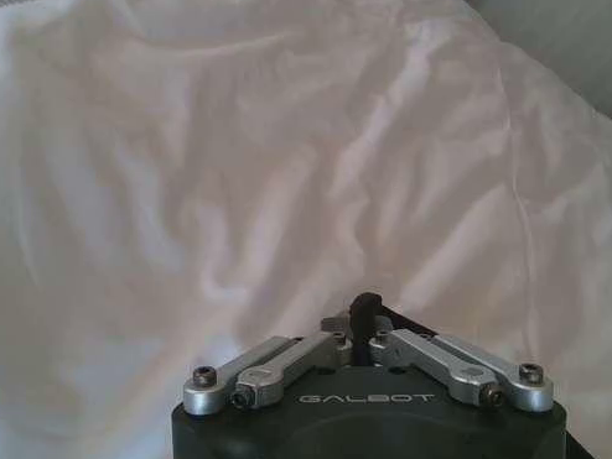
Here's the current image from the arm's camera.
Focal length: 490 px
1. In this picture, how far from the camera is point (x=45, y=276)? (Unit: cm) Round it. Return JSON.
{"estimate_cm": 23}
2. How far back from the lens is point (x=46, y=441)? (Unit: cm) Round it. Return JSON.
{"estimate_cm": 20}
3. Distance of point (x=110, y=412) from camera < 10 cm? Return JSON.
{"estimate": false}
